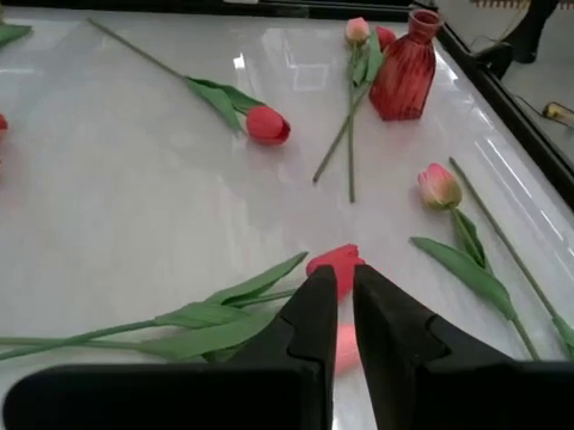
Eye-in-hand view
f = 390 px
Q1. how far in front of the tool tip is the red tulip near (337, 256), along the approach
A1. 0.165 m.

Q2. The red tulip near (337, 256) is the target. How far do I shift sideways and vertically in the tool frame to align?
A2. Right: 0.010 m / down: 0.073 m.

